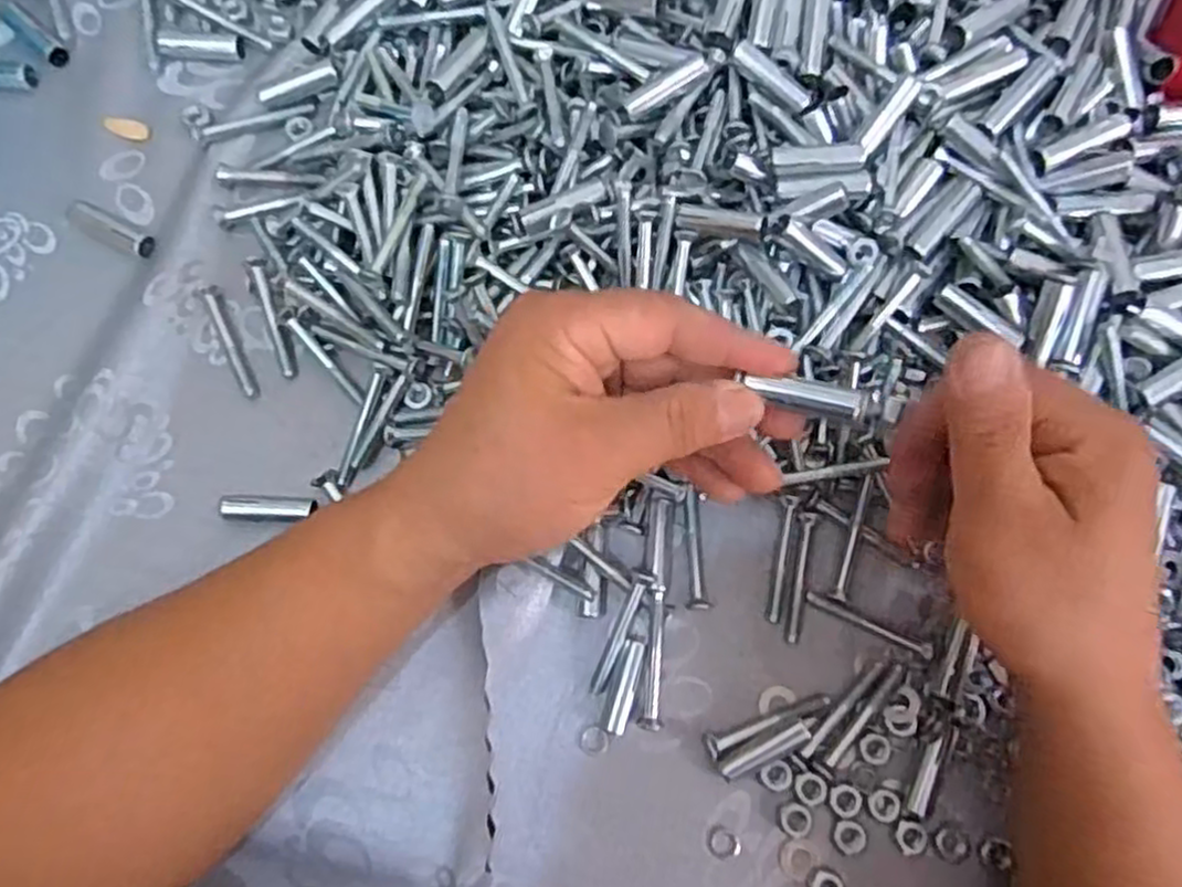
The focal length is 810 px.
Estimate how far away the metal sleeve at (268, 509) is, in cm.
35.2
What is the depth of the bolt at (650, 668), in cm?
33.9
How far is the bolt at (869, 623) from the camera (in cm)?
34.5
